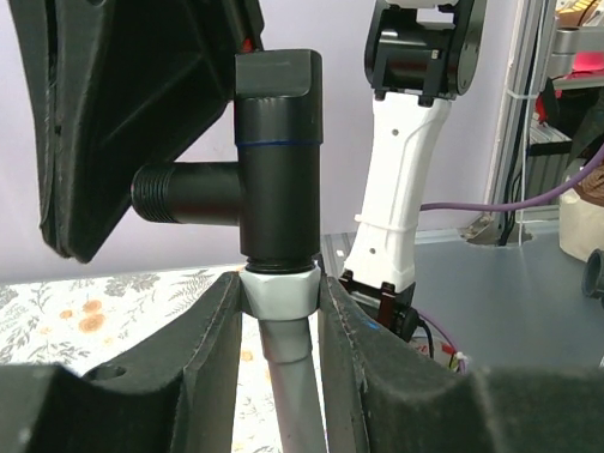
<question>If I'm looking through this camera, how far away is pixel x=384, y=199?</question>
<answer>462 mm</answer>
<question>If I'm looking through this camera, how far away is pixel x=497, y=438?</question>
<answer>33 mm</answer>
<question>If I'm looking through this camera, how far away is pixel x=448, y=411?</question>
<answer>41 mm</answer>
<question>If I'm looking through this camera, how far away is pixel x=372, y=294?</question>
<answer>484 mm</answer>
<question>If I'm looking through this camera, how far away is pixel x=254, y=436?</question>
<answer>515 mm</answer>
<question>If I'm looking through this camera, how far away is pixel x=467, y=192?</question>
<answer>803 mm</answer>
